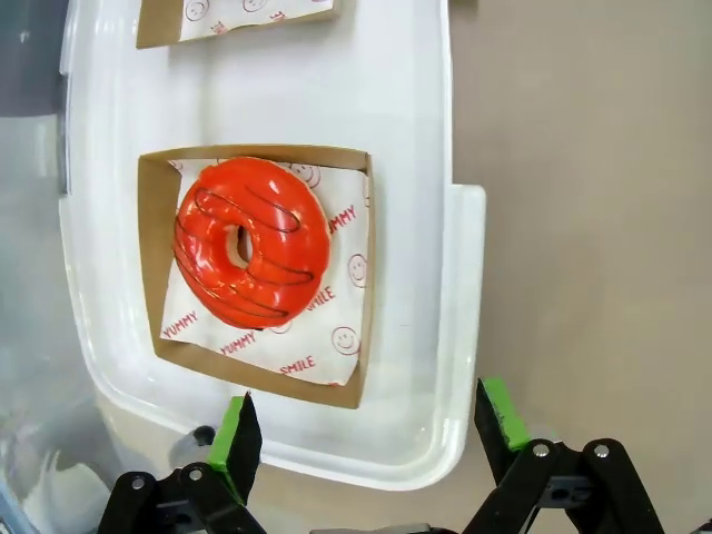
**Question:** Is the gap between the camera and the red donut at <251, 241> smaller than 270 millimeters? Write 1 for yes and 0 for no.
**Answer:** 1

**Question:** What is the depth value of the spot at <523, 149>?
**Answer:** 184 millimeters

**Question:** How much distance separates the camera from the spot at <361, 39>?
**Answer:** 187 millimeters

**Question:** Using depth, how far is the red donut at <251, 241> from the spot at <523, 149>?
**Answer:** 144 millimeters

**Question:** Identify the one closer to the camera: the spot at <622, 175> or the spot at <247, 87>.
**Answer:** The spot at <622, 175>

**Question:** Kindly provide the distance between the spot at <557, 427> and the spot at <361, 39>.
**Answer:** 249 millimeters

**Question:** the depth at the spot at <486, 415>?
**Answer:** 121 millimeters

